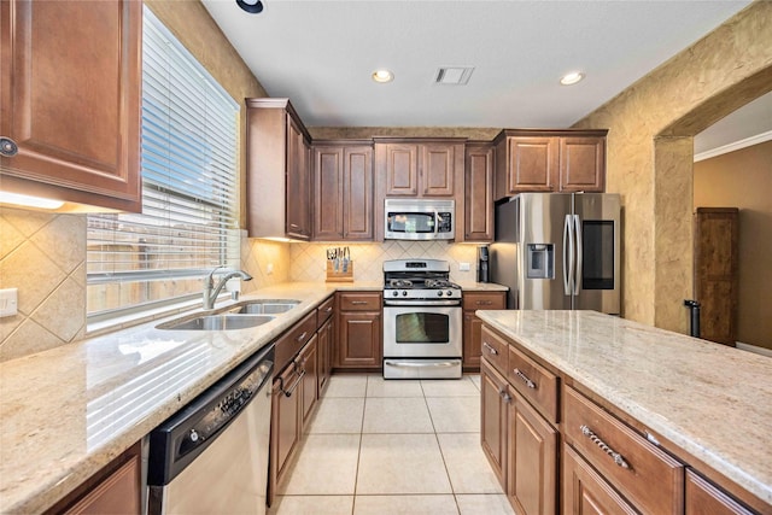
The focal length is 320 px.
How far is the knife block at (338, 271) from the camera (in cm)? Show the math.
Endpoints: (325, 271), (353, 271)
Actual size ~ 31.9 cm
Size in pixels = 353 - 325 = 28 px
Distance = focal length * actual size / size in pixels = 320 * 31.9 / 28 = 364.6 cm
